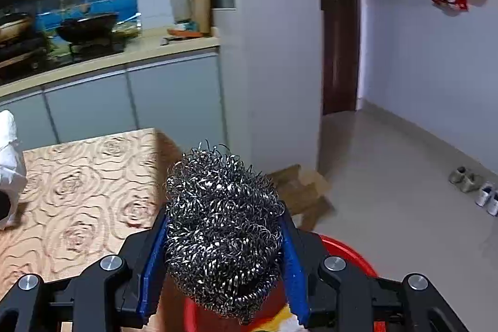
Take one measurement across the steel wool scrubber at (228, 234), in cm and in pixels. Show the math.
Real span ≈ 4.1 cm
Endpoints: (167, 230), (281, 238)
Span in pixels = √((281 - 167)² + (238 - 230)²) = 114 px
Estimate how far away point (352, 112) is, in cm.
221.7
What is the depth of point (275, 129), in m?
1.059
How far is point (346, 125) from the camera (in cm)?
201.5
